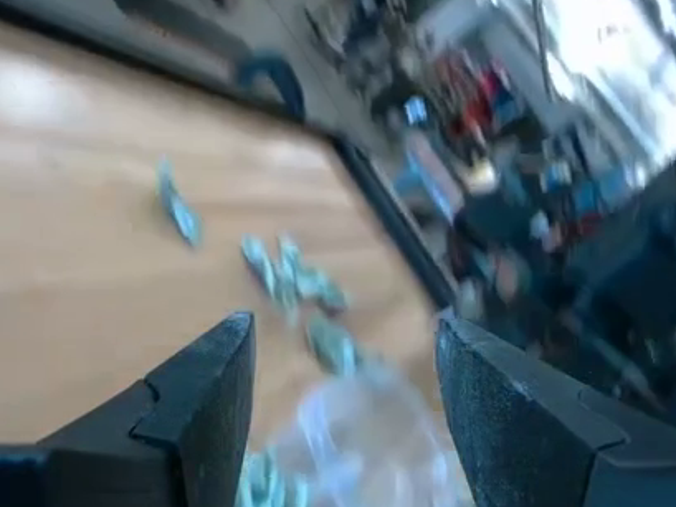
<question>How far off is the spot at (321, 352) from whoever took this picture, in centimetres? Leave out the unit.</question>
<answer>41.2</answer>
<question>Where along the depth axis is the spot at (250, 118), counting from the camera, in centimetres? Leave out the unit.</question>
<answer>58.8</answer>
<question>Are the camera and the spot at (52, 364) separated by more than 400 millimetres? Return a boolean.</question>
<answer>false</answer>
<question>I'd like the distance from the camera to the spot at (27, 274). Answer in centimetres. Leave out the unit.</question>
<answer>23.4</answer>
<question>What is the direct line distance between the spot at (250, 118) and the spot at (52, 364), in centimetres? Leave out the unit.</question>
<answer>41.9</answer>
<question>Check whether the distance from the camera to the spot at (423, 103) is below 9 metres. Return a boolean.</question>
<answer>true</answer>
